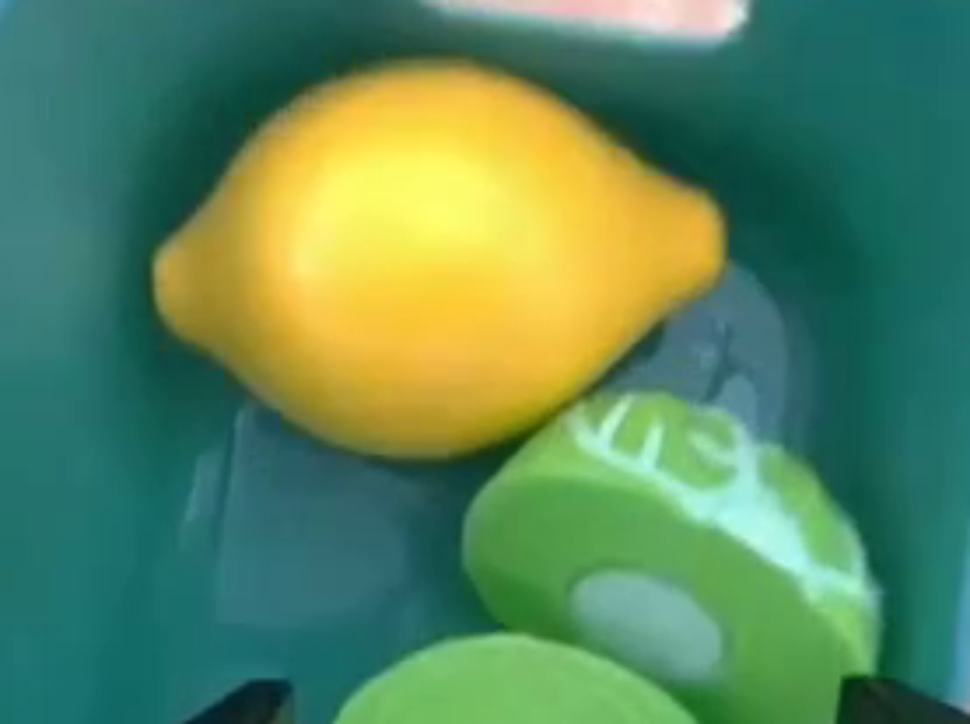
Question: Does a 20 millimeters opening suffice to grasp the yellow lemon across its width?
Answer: No.

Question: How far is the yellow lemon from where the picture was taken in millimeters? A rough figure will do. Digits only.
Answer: 113

